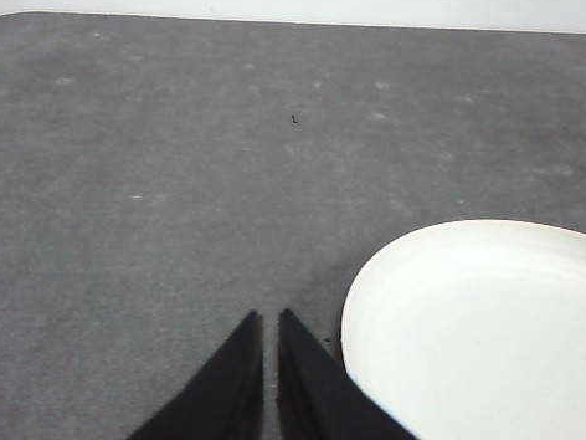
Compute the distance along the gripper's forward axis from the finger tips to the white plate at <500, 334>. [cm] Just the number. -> 14.1
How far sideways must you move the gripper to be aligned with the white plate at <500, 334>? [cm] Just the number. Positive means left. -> -11.7
